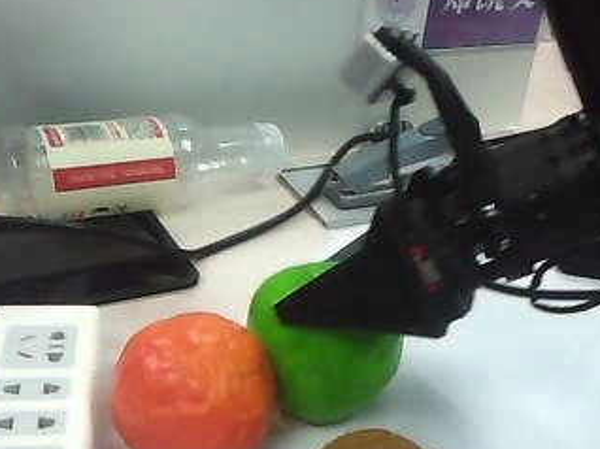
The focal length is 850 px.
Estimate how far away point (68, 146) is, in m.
0.542
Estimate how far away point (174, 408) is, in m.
0.358
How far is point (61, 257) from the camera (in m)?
0.526
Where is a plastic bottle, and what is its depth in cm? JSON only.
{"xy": [74, 170], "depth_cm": 54.1}
